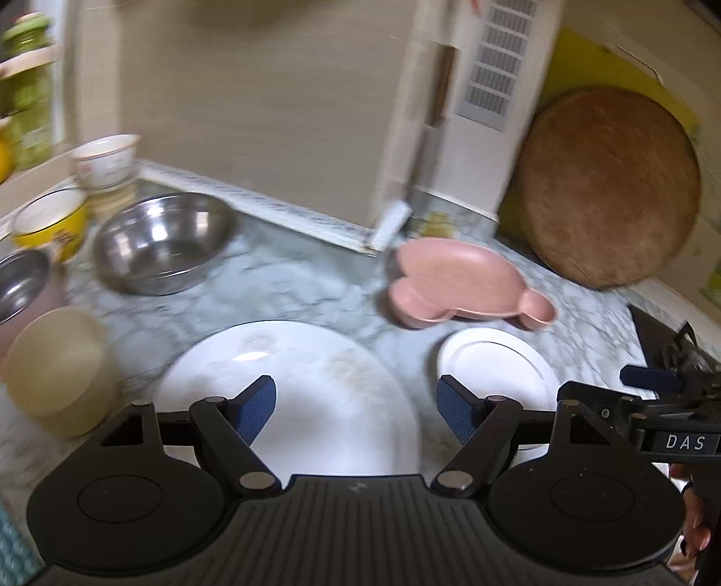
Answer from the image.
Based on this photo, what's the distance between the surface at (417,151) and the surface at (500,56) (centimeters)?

21.4 centimeters

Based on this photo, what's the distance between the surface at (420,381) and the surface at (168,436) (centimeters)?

26.5 centimeters

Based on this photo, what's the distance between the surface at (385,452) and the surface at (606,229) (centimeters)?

51.3 centimeters

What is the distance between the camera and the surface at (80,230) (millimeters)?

329 millimeters

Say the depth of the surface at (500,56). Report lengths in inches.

14.6 inches

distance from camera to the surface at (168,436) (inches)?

3.3 inches

